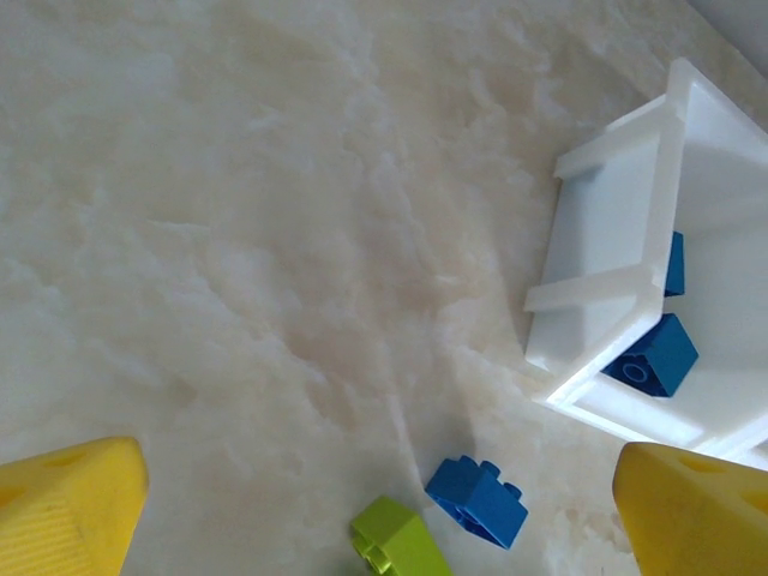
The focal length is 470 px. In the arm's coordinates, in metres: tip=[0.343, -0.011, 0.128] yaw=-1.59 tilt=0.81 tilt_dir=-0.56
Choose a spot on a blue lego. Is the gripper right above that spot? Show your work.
Blue lego: pixel (478, 501)
Going straight down, the gripper lands at: (247, 427)
Offset right in the image ~ 0.091 m
Offset up in the image ~ -0.030 m
Image right, in the arm's axes = (cos(yaw), sin(yaw)) = (cos(-1.59), sin(-1.59)) = (-0.019, -1.000)
Image up, in the arm's axes = (-sin(yaw), cos(yaw)) = (1.000, -0.019)
Move = offset right * image right + offset up * image up = 0.091 * (-0.019, -1.000) + (-0.030) * (1.000, -0.019) = (-0.032, -0.090) m
Target = tip + move = (0.343, -0.011) + (-0.032, -0.090) = (0.311, -0.101) m
Length of the move = sqrt((-0.032)**2 + (-0.090)**2) = 0.096 m
Lined up (within 0.02 m)? 0.096 >= 0.02, so no
